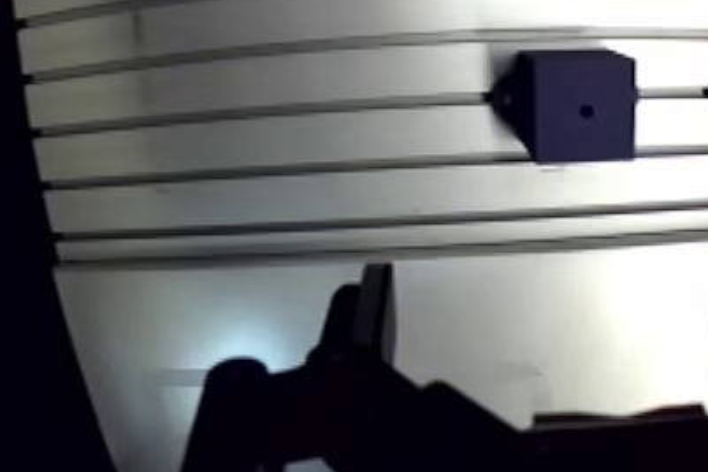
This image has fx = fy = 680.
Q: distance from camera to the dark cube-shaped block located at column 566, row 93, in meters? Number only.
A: 0.464
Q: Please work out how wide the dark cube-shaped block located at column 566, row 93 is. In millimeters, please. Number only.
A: 79
